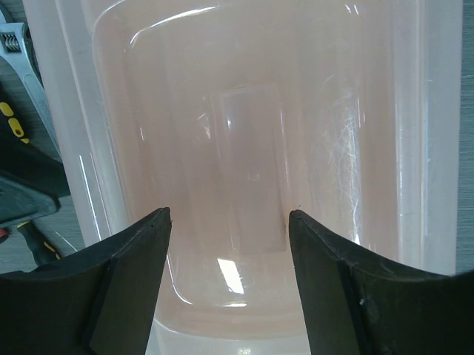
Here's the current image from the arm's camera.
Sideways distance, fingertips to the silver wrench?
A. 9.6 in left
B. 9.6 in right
A
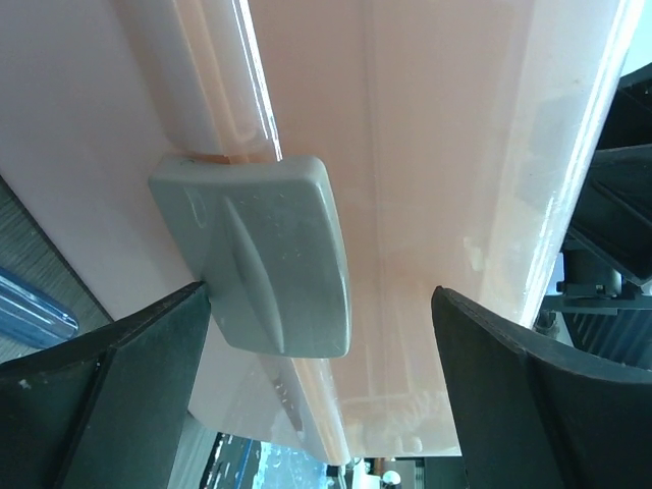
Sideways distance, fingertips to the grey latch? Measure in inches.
0.8 in left
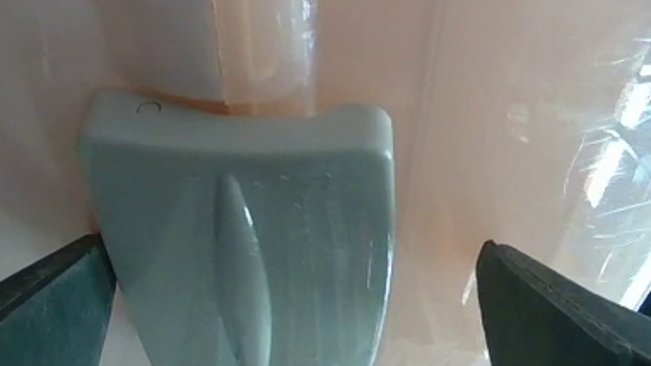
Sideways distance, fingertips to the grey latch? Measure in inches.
0.3 in left
